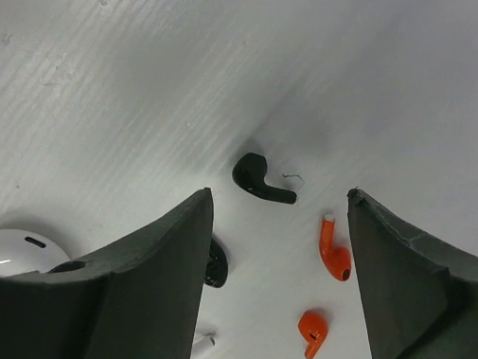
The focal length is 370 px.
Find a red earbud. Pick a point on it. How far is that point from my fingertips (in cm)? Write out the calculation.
Where the fingertips would meet: pixel (280, 196), depth ≈ 14.9 cm
Red earbud: pixel (336, 258), depth ≈ 17.7 cm
Forward = object depth - fingertip depth = 17.7 - 14.9 = 2.8 cm
Right of the fingertips ≈ 2.7 cm
Down from the fingertips ≈ 3.3 cm
Distance = √(forward² + right² + down²) = √(2.8² + 2.7² + 3.3²) = 5.1 cm
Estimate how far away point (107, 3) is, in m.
0.13
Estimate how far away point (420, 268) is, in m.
0.07
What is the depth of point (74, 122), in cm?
14.9
